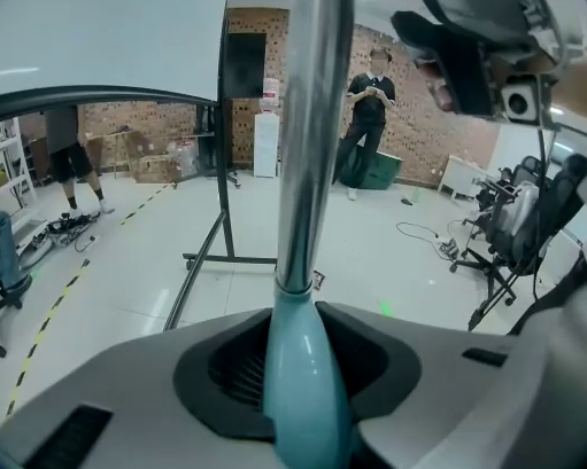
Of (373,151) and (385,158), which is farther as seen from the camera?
(385,158)

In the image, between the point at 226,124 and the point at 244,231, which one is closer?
the point at 244,231

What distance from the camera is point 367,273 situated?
3.201 ft

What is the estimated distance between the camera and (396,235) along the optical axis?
4.428ft

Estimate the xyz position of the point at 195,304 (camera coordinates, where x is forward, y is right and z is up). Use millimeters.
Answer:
(698, -440, -324)

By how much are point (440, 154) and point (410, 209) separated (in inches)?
73.91

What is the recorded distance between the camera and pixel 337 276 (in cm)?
93.6

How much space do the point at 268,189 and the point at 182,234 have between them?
3.419ft

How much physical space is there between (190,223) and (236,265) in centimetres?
58.5

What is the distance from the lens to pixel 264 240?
1134 millimetres

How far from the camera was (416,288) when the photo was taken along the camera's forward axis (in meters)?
0.897

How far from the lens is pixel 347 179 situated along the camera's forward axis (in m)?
2.151

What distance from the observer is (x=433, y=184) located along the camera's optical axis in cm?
284.8

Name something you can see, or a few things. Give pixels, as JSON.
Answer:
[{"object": "teal sleeve", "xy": [302, 391]}, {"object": "metal pole", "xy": [313, 104]}]

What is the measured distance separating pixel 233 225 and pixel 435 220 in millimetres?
2180

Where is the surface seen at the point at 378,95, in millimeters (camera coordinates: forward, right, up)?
(1245, 814, 1302)

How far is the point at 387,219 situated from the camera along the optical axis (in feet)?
5.143

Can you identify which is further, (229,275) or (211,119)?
(211,119)
